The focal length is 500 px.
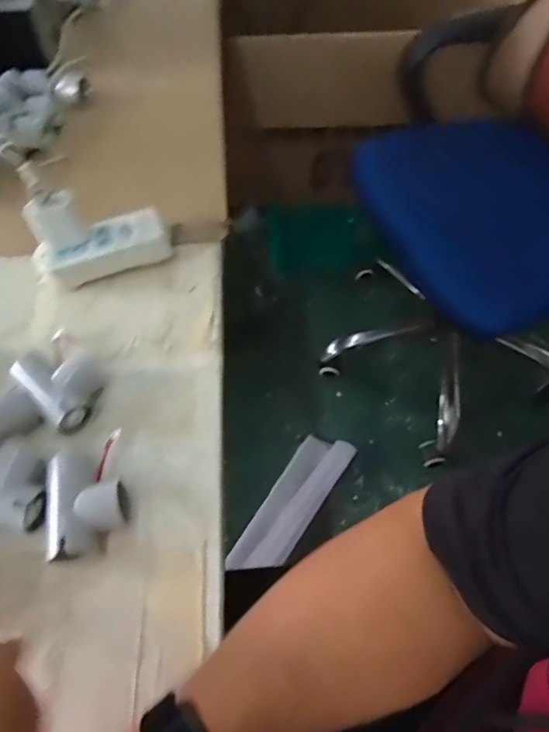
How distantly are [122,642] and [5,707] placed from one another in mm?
149

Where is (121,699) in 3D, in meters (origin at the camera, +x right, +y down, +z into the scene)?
(-0.099, 0.215, 0.319)

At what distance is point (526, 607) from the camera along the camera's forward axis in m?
0.230

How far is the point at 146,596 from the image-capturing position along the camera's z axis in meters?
0.353

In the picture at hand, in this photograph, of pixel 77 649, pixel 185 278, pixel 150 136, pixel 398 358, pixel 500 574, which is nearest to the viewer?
pixel 500 574

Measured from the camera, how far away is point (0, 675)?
0.207m

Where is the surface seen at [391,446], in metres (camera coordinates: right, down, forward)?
(0.285, 0.195, 1.204)

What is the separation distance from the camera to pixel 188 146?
0.632 metres

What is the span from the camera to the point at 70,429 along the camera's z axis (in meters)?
0.403

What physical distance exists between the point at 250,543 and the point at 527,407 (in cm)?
74.5

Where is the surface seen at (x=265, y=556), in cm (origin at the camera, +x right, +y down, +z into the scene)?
(-1.7, 36.2, 94.4)

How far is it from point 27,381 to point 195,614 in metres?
0.230

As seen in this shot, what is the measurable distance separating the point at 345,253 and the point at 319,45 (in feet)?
1.935

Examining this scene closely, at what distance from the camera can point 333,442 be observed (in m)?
1.200

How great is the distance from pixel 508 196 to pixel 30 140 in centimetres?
71.9

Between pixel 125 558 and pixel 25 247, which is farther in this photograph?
pixel 25 247

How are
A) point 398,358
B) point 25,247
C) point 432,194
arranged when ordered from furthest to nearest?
1. point 398,358
2. point 432,194
3. point 25,247

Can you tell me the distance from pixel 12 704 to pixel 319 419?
1040 mm

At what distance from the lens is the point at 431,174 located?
85.6 cm

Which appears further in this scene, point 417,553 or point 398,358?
point 398,358

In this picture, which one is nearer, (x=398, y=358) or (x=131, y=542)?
(x=131, y=542)

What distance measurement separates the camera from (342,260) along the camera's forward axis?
1440mm

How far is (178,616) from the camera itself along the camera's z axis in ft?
1.150
